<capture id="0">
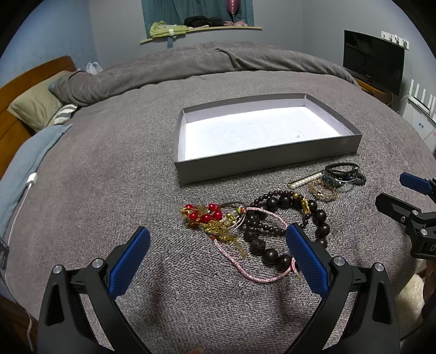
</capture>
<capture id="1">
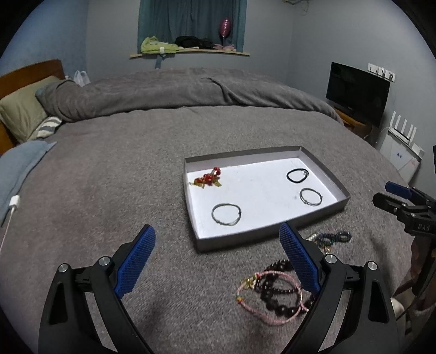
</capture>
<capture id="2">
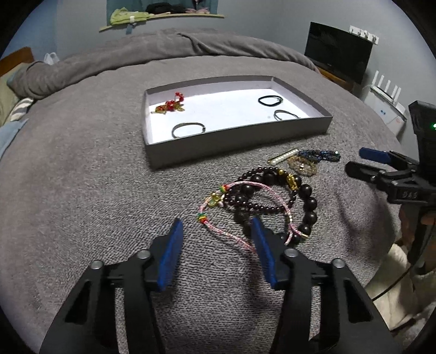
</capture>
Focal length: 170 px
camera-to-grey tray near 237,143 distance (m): 0.192
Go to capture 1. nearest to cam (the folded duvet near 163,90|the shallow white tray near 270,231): shallow white tray
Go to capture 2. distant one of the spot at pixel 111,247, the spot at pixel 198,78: spot at pixel 198,78
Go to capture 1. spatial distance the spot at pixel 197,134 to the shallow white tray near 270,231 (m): 0.366
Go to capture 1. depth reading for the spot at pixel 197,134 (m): 0.488
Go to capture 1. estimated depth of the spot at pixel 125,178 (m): 0.323
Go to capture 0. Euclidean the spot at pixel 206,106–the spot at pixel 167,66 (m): 0.555
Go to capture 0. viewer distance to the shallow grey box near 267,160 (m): 0.198
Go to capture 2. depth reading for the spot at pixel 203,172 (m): 0.176
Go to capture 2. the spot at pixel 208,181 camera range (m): 0.169
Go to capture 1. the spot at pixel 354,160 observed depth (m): 0.419
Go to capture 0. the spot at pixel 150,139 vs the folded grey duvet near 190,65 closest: spot at pixel 150,139
